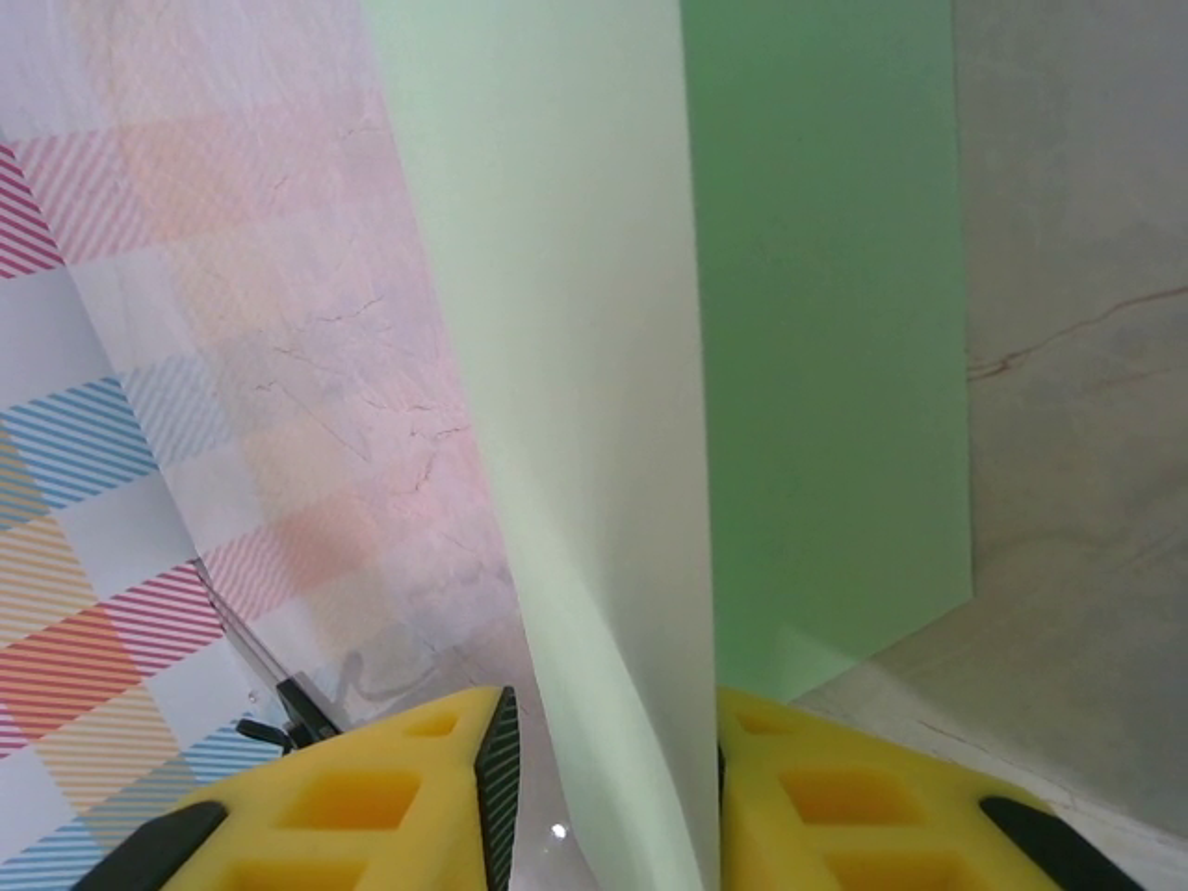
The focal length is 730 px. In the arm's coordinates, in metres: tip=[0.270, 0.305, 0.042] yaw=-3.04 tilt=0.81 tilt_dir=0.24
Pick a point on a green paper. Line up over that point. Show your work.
Green paper: pixel (823, 119)
Spot straight below the gripper: (699, 639)
Error right in the picture ≈ 0.007 m
Error up in the picture ≈ 0.070 m
Picture right, in the arm's axes = (cos(yaw), sin(yaw)) = (cos(-3.04), sin(-3.04)) = (-0.995, -0.101)
Picture up, in the arm's axes = (-sin(yaw), cos(yaw)) = (0.101, -0.995)
Move = error right · picture right + error up · picture up = 0.007 · (-0.995, -0.101) + 0.070 · (0.101, -0.995) = (0.000, -0.070) m
Goal = tip + move = (0.270, 0.305) + (0.000, -0.070) = (0.270, 0.235) m
Length of the move = √(0.000² + (-0.070)²) = 0.070 m
Lined up before moving (within 0.02 m)? 0.070 ≥ 0.02, so no
